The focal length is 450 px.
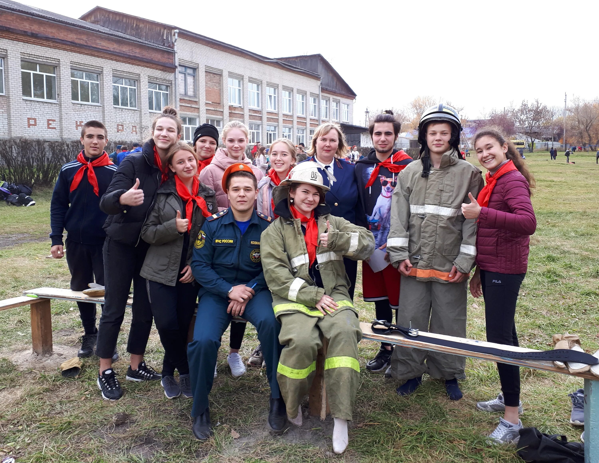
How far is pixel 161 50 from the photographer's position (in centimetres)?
2812

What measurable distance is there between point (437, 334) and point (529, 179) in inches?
50.6

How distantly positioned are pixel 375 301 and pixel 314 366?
114cm

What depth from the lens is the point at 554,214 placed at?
1357 centimetres

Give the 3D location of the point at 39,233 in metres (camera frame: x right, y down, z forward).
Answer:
(-5.98, 0.04, 10.32)

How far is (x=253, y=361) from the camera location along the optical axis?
408cm

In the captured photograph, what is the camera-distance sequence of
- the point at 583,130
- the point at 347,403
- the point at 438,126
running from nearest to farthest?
the point at 347,403, the point at 438,126, the point at 583,130

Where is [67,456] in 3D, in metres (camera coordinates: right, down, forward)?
(-1.43, 1.39, 2.77)

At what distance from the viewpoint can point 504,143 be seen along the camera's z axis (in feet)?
10.2

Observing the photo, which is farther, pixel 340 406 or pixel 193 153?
pixel 193 153

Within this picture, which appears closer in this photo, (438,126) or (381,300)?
(438,126)

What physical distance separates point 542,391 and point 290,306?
7.14 feet

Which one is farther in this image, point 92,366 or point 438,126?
point 92,366

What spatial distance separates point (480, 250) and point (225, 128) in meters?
2.63

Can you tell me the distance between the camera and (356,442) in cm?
290

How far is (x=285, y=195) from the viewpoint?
3.44 meters

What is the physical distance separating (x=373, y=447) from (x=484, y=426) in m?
0.82

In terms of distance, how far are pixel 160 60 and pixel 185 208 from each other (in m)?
28.0

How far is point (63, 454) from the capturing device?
9.14 ft

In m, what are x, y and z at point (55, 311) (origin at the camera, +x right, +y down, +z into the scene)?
(-2.88, 0.94, 5.30)

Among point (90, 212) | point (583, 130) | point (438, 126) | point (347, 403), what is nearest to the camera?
point (347, 403)

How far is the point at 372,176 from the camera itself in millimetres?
3844

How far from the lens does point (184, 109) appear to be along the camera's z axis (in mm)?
30172
